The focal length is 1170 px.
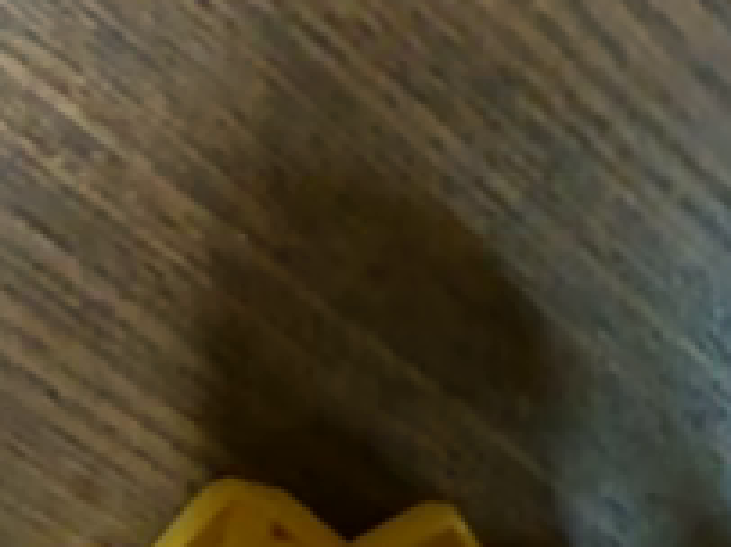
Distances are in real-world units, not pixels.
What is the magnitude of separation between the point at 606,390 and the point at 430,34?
0.101 ft

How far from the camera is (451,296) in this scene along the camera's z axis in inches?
3.28

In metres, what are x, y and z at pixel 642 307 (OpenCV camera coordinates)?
(0.020, 0.002, 0.086)

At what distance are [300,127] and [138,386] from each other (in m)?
0.023

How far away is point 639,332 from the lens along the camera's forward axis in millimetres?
87

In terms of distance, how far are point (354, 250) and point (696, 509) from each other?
0.117ft

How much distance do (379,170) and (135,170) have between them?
0.016 meters

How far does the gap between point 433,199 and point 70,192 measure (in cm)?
2.5

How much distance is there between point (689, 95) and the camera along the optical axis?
0.079 m

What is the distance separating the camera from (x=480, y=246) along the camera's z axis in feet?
0.269

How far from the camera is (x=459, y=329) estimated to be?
85 mm

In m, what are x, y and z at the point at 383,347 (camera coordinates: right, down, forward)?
(0.001, 0.005, 0.085)

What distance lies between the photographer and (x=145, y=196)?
0.255 ft

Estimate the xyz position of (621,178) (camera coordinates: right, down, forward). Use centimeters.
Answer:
(1.7, -0.7, 8.1)

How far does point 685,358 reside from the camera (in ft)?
0.289

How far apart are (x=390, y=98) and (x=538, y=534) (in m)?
0.038

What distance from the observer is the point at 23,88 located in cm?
7.4

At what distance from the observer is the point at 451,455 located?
89 mm
